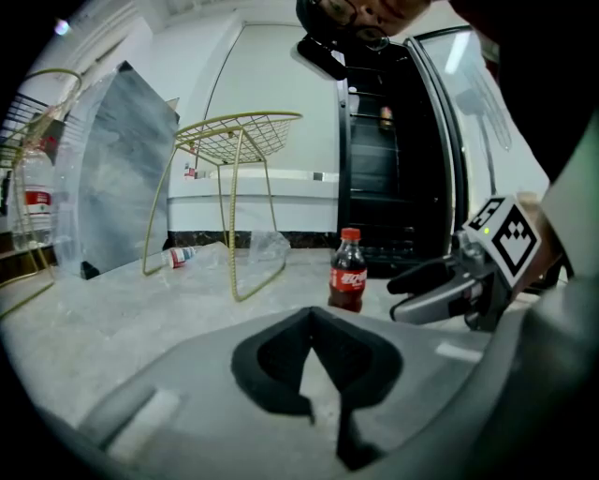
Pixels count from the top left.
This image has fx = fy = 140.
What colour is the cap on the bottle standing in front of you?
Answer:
Red
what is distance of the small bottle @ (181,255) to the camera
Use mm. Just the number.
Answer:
403
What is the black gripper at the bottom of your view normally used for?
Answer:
Grasping and holding objects
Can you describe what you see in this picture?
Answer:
A bottle of dark drink stands on a pale surface near gold wire stands, with a black gripper in the foreground, another gripper bearing a black-and-white marker on the right, and a person leaning in from above.
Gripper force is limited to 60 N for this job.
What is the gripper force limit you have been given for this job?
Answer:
60 N
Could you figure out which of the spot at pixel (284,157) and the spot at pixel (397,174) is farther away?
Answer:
spot at pixel (284,157)
